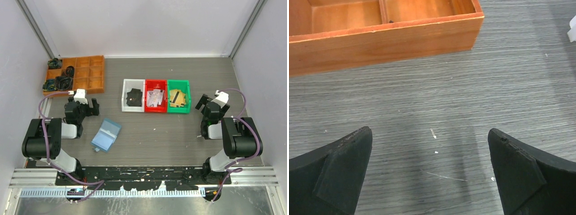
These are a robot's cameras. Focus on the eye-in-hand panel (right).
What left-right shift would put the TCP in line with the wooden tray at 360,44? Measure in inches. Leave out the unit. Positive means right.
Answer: -2.5
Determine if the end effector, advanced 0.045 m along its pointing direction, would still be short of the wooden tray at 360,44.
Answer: yes
